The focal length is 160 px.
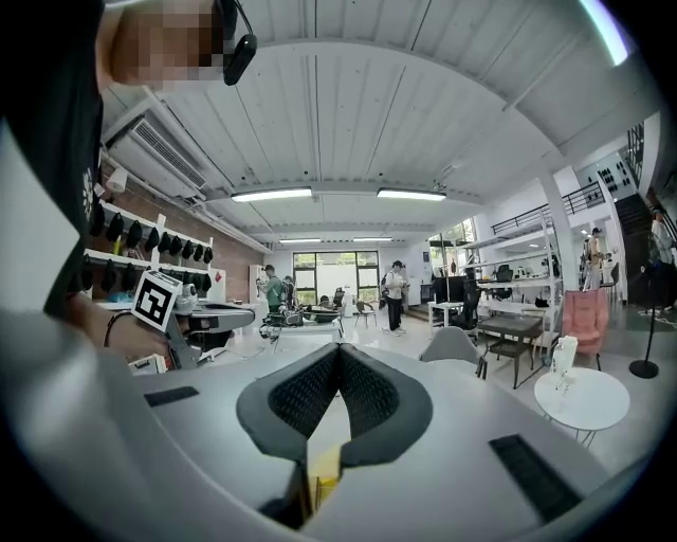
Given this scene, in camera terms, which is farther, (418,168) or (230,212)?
(230,212)

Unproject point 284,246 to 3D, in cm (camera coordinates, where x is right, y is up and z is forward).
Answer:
(-178.7, 67.1, 504.0)

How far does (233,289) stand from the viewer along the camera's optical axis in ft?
13.040

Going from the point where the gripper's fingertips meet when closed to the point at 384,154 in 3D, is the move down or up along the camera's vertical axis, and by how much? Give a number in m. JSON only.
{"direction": "up", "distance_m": 1.578}

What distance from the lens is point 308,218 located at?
4061 millimetres

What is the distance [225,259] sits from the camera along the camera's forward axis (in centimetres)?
369.6

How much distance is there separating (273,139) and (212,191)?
1.761 metres

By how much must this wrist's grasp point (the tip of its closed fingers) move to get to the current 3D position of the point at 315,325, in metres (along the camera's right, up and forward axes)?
(-0.247, -0.586, 1.575)

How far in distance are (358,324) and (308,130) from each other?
4612mm

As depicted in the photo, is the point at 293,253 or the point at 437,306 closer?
the point at 437,306

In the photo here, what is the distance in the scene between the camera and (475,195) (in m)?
2.648

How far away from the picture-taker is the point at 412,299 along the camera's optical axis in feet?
17.902

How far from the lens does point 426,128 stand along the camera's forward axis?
4.528ft

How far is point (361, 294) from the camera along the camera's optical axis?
507.4 cm

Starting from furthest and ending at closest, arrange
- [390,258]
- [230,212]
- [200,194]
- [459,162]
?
[390,258] → [230,212] → [200,194] → [459,162]

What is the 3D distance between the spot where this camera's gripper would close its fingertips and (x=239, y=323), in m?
0.205

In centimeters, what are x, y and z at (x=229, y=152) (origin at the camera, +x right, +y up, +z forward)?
(-145.9, 150.9, 162.0)

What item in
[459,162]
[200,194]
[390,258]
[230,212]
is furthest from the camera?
[390,258]

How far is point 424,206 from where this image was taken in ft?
11.057

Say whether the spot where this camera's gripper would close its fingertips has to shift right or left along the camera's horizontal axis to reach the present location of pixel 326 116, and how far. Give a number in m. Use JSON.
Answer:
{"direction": "left", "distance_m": 0.128}

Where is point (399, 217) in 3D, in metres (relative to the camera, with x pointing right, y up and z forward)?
(1.606, 1.316, 4.051)

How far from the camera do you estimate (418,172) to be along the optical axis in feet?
7.217

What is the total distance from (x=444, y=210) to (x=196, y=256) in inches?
200.65

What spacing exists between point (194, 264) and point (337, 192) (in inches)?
104.86

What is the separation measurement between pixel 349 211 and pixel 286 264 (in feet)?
8.855

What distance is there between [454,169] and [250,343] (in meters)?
5.060

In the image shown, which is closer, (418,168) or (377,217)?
(418,168)
